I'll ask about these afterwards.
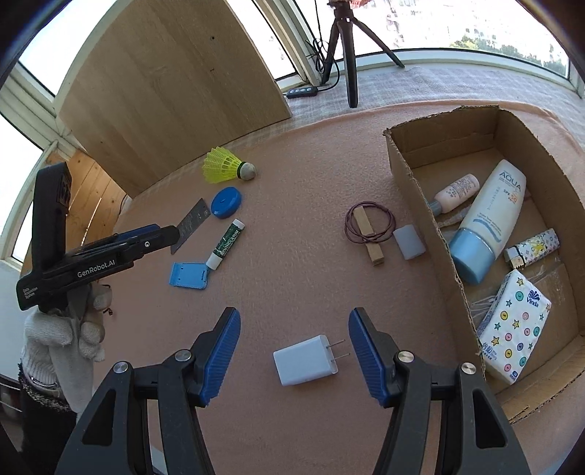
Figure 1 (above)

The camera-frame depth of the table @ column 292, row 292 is 22.6 centimetres.
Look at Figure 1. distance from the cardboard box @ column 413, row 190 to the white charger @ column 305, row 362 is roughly 16.6 centimetres
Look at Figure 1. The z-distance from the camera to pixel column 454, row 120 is 15.8 centimetres.
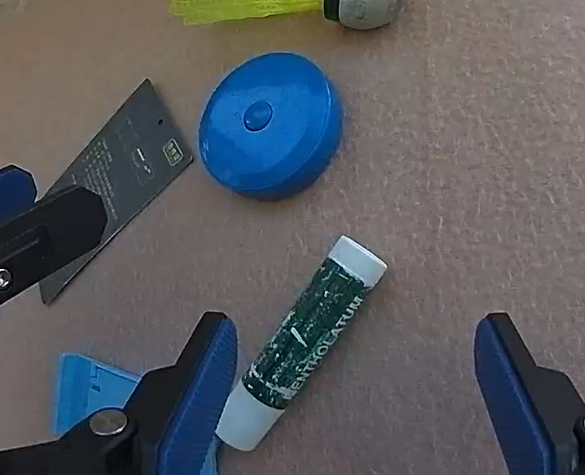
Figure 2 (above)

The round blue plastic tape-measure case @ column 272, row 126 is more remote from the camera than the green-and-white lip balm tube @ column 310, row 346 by 2.1 centimetres.
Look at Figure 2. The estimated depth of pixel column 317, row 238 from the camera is 16.1 centimetres.
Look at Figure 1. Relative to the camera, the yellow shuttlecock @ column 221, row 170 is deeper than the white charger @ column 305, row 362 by 14.0 centimetres.
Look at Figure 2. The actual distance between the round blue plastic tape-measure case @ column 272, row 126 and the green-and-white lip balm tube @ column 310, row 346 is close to 7.0 centimetres.
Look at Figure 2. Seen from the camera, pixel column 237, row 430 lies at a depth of 14.7 centimetres.
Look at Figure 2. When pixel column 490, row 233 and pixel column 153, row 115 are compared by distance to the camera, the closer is pixel column 490, row 233.
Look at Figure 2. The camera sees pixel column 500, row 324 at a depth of 10.0 centimetres.
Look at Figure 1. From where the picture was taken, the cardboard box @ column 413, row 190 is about 15.7 centimetres away.
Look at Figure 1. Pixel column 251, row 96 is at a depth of 32.2 centimetres.
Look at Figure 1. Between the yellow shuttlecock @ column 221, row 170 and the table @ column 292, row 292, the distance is 21.5 centimetres.
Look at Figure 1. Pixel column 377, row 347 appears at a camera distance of 7.9 centimetres.
